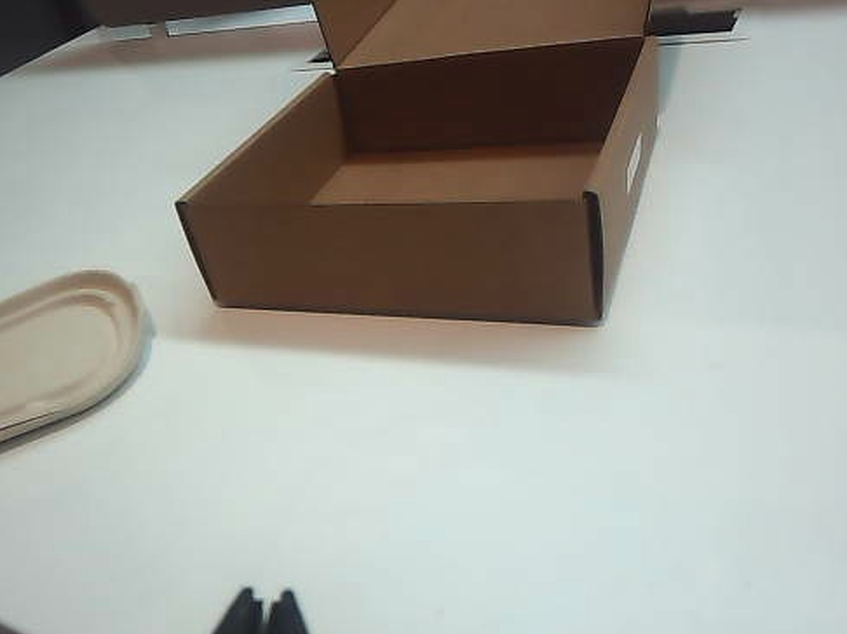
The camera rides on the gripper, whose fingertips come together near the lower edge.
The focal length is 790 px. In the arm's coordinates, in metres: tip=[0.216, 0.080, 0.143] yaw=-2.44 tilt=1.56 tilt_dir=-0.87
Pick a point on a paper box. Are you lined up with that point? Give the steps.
Paper box: at (447, 187)
Going straight down, the gripper lands: below the picture
Error right in the picture ≈ 0.040 m
Error up in the picture ≈ 0.388 m
Picture right, in the arm's axes = (cos(yaw), sin(yaw)) = (cos(-2.44), sin(-2.44)) = (-0.764, -0.645)
Picture up, in the arm's axes = (-sin(yaw), cos(yaw)) = (0.645, -0.764)
Move = error right × picture right + error up × picture up = 0.040 × (-0.764, -0.645) + 0.388 × (0.645, -0.764) = (0.220, -0.322) m
Target = tip + move = (0.216, 0.080) + (0.220, -0.322) = (0.436, -0.242) m
Distance to move = √(0.220² + (-0.322)²) = 0.390 m
Lined up (within 0.02 m)? 0.390 ≥ 0.02, so no
